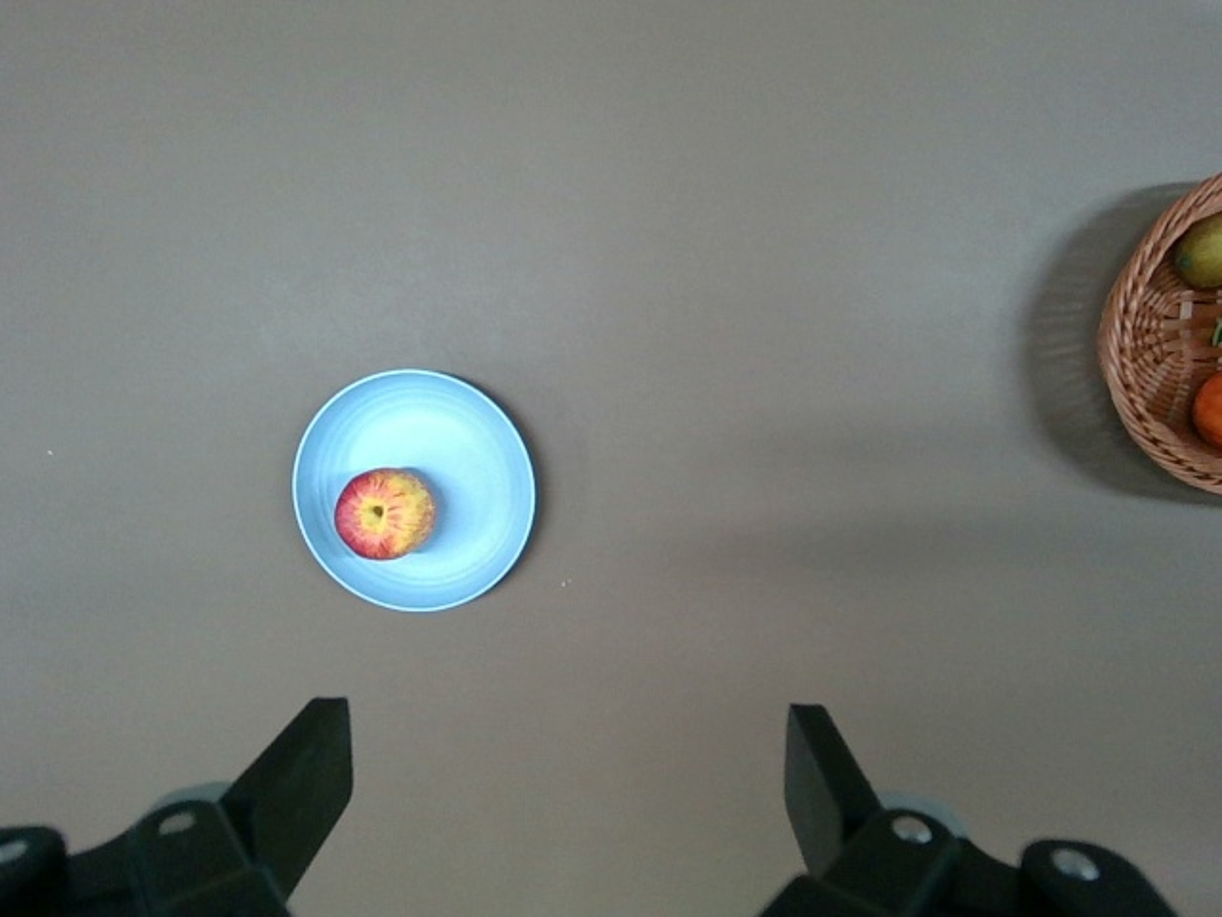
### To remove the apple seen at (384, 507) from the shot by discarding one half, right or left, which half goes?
Left

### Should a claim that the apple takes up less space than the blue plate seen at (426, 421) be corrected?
No

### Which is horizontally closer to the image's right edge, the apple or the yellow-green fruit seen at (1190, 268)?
The yellow-green fruit

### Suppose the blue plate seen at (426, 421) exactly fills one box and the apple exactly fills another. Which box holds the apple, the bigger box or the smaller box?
The smaller box

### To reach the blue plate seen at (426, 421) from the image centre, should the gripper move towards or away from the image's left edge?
Towards

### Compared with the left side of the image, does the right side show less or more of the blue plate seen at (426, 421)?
Less

